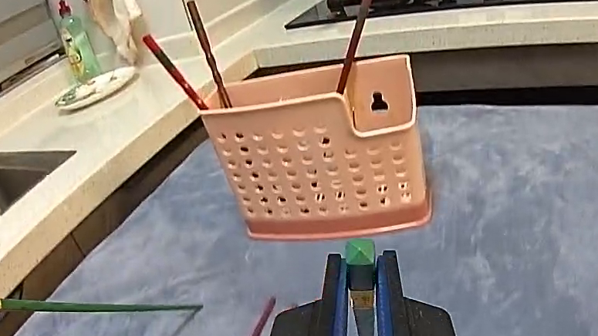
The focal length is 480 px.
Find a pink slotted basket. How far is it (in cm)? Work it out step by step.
Location: (315, 164)
Edges: (224, 170), (419, 139)
Size in pixels = sqrt((419 - 224)^2 + (170 - 139)^2) = 197 px
Real size ≈ 18.0 cm
Distance = focal length * real size / size in pixels = 480 * 18.0 / 197 = 43.9 cm
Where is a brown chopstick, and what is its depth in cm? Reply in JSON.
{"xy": [196, 18], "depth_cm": 43.5}
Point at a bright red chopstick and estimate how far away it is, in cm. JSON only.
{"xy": [161, 56], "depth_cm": 38.2}
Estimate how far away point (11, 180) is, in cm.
71.8
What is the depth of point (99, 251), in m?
0.496
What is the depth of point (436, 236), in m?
0.420
